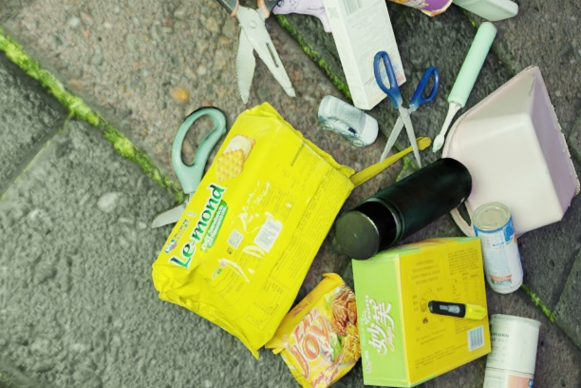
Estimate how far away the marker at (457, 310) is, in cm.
106.7
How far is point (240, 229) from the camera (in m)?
0.91
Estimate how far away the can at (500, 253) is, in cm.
120.1
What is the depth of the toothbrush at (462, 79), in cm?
123.3
